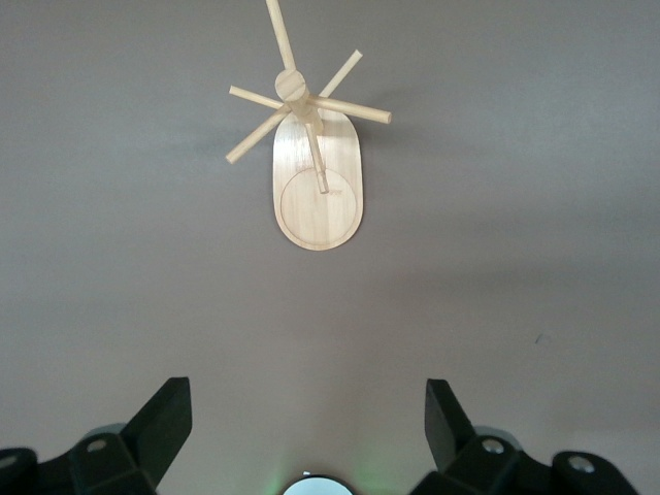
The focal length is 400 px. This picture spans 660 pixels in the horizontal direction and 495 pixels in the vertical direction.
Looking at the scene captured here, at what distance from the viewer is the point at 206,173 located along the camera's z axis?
2.043ft

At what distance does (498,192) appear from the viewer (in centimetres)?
61.7

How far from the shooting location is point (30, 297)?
66.9cm

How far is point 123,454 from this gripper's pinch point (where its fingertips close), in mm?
77

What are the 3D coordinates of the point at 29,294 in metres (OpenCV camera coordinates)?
(-0.512, 0.072, 0.667)

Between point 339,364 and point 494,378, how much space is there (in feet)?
0.86

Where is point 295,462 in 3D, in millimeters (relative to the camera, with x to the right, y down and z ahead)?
(-68, 379, 715)

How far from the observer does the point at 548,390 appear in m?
0.68

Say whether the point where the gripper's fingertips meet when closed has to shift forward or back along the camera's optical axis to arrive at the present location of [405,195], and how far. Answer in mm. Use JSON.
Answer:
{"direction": "forward", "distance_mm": 457}

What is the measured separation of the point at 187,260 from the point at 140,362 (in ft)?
0.67

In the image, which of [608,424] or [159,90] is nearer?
[159,90]

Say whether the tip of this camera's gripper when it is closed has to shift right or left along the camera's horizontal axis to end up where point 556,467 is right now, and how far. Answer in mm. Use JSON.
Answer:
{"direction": "right", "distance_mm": 65}

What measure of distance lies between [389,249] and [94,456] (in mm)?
561

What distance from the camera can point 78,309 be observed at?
0.67 meters

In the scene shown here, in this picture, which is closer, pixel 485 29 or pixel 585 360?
pixel 485 29

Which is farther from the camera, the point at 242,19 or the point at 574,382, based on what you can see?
the point at 574,382

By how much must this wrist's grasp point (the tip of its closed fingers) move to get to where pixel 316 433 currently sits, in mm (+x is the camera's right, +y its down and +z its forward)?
(-20, 259, 539)

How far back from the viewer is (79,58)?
23.43 inches

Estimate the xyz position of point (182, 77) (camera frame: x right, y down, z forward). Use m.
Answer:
(-0.227, -0.262, 0.597)

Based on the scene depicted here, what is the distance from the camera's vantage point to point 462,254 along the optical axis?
63.6 centimetres

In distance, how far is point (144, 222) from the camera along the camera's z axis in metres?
0.64

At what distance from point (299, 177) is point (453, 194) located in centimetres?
23.9

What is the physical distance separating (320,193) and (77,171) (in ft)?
1.27

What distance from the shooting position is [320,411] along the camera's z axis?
69.5 centimetres

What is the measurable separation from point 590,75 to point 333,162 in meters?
0.40
